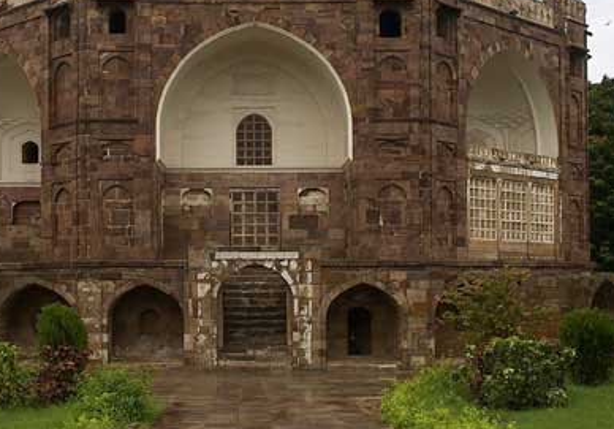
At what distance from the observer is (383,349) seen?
90.2 ft

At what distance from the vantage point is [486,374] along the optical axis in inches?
660

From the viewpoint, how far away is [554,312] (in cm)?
2825

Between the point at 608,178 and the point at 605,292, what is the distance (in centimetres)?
893

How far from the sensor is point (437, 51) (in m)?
28.2

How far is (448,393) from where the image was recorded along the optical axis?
56.9 ft

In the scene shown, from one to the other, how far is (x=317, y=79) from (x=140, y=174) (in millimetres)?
5153

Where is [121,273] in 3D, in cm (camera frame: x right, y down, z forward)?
(-414, 130, 2671)

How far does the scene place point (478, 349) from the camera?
1737 cm

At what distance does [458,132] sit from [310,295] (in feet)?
21.4

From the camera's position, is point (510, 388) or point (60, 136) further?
point (60, 136)

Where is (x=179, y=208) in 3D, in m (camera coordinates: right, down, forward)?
(-3.10, -0.15, 29.17)

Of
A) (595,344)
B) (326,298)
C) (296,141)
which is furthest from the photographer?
(296,141)

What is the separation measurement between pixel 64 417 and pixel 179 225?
14.4m

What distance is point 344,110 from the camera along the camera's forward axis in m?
28.4

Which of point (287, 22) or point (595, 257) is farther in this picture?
point (595, 257)

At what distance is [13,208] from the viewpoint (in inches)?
1274

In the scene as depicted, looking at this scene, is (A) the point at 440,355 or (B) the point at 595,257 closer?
(A) the point at 440,355

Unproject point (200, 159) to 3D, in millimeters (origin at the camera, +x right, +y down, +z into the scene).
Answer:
(-2661, -1379, 29818)

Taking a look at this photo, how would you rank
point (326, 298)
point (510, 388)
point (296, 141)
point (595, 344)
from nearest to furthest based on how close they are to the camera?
point (510, 388)
point (595, 344)
point (326, 298)
point (296, 141)

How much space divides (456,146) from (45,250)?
10117 mm

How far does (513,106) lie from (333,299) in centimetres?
1022

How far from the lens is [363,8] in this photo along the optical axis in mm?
27708
